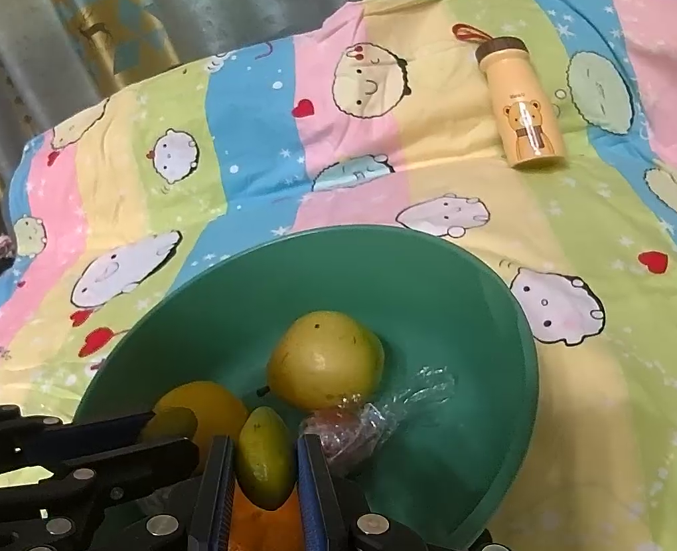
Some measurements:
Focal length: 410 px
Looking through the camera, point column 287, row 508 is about 0.133 m away.
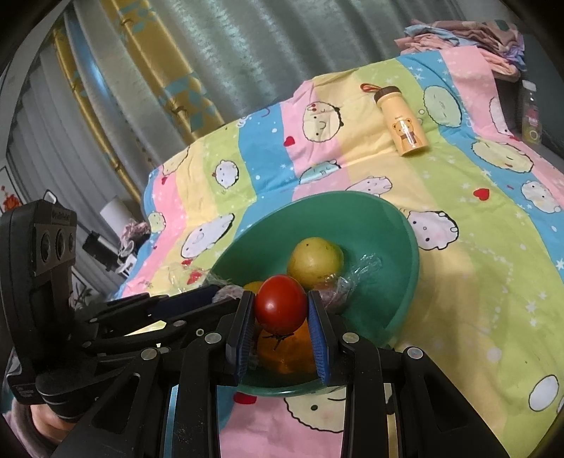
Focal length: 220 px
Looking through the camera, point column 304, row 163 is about 0.474 m away.
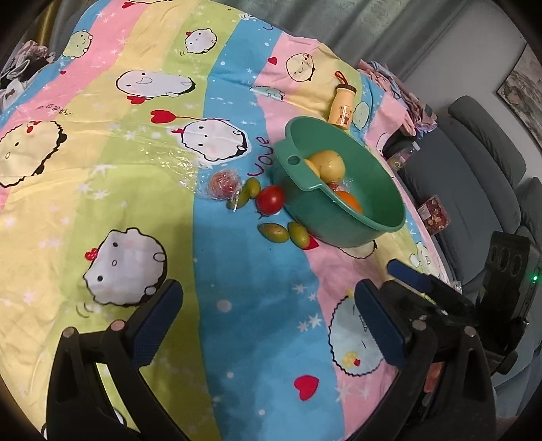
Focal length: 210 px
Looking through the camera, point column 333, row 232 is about 0.223 m away.
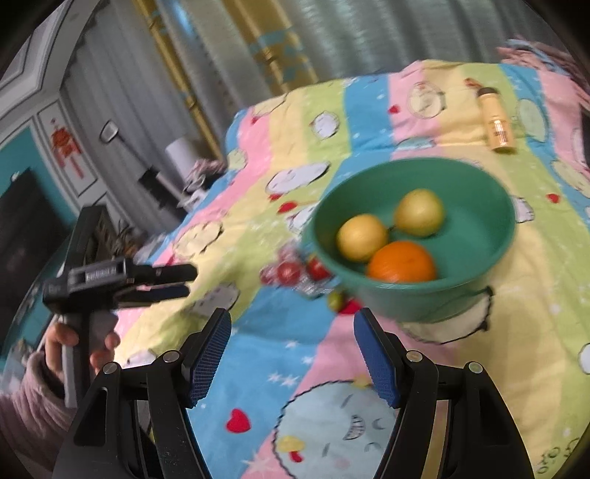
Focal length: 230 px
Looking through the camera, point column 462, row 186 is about 0.202 m away.
